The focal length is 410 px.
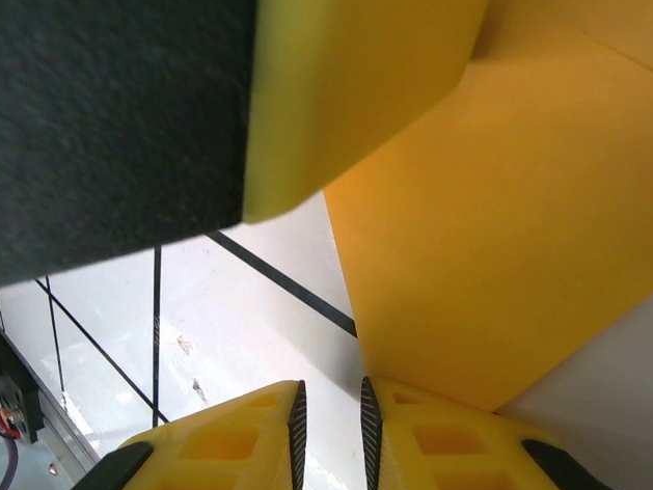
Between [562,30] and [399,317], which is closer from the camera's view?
[562,30]

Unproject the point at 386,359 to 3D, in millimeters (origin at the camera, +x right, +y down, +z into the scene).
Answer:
(13, 25, 89)

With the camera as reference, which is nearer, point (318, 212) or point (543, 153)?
point (543, 153)

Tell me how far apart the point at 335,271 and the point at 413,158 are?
31mm

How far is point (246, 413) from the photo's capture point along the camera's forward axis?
2.86 inches

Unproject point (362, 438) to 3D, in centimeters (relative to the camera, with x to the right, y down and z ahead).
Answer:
(0.9, 4.7, 9.9)

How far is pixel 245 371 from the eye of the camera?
124 mm

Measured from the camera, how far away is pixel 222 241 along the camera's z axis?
0.11 meters

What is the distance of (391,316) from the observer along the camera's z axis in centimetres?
8.5

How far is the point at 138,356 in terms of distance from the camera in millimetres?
171

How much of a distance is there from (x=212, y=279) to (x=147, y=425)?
10.8 centimetres

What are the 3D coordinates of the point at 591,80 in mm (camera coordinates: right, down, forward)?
(35, -22, 54)

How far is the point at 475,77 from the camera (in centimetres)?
6.3

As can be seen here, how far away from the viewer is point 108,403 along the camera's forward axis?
0.692ft

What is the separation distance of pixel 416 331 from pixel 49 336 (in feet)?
0.81

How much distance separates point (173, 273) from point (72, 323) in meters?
0.12

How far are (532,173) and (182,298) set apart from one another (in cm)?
11.1

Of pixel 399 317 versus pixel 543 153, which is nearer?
pixel 543 153

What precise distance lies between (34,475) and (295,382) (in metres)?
0.39

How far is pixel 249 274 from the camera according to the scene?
0.11 meters

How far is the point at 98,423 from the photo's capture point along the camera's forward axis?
0.23 metres
